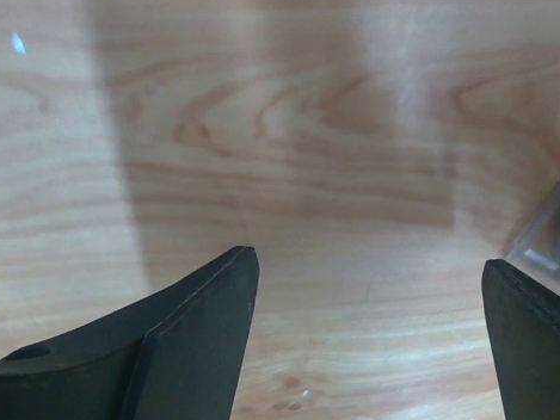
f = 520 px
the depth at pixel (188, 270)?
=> around 0.159 meters
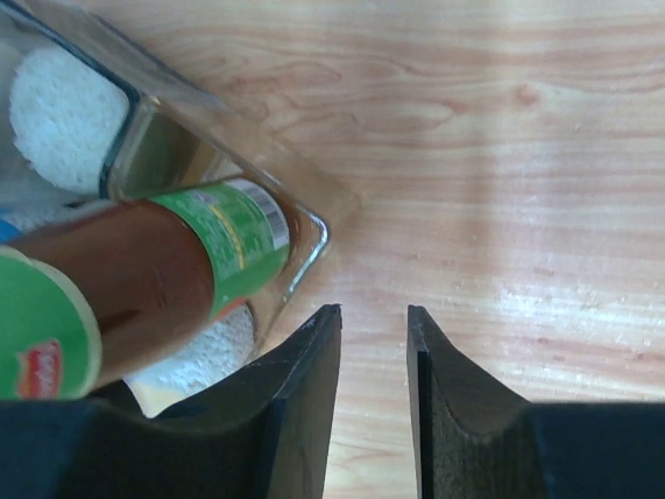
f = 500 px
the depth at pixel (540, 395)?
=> around 0.231 meters
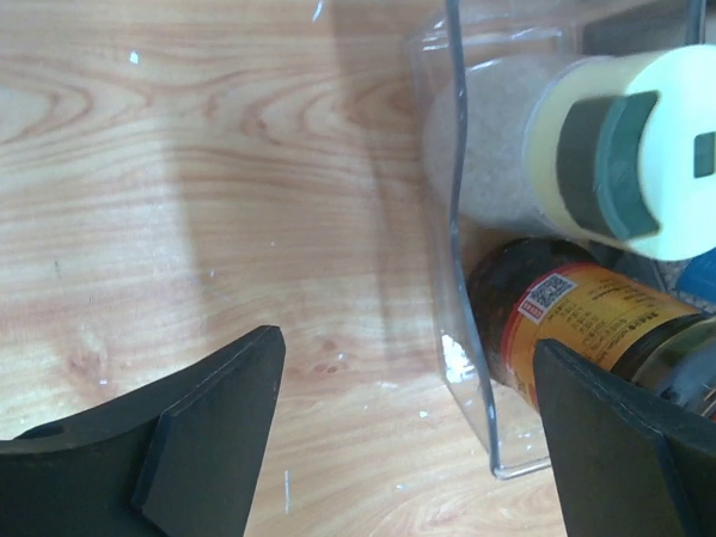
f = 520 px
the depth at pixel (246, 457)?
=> around 0.122 meters
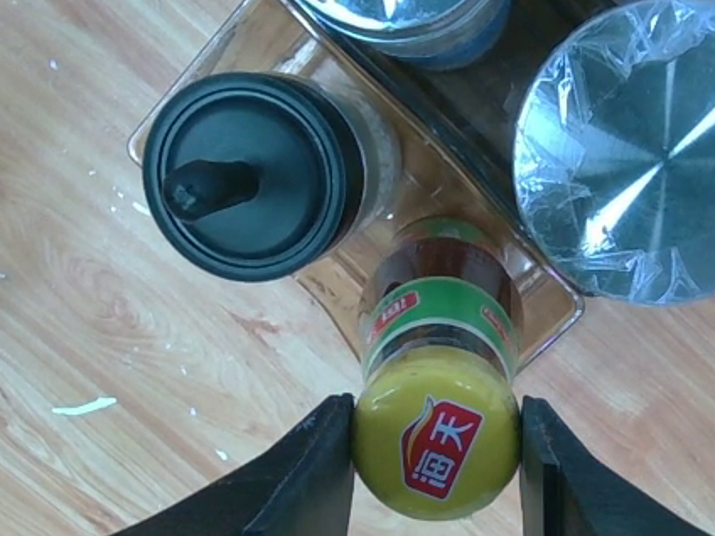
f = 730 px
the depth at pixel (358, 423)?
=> around 0.134 meters
